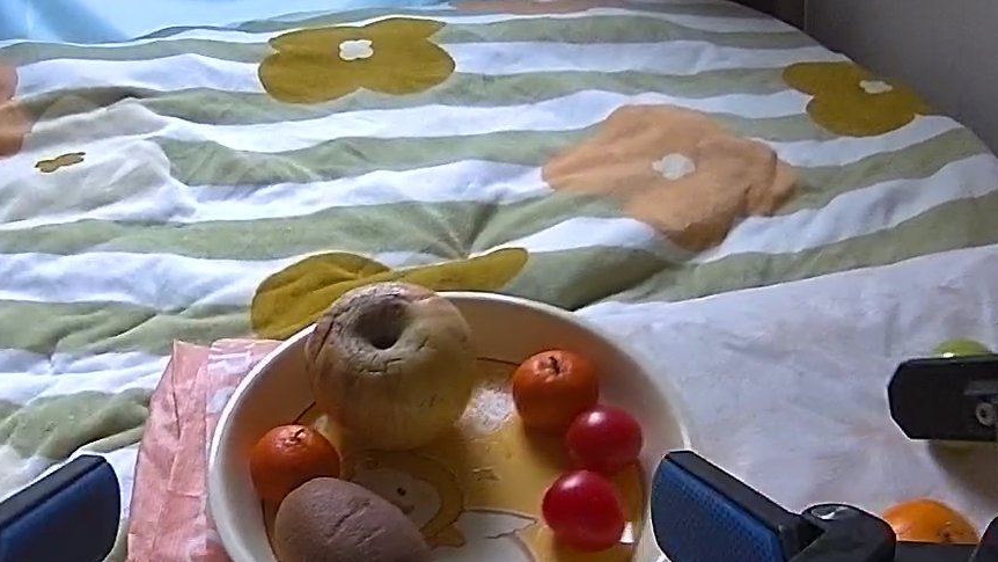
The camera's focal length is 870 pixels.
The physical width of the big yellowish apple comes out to 6.9 cm.
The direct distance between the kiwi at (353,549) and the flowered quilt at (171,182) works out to 72.7 cm.
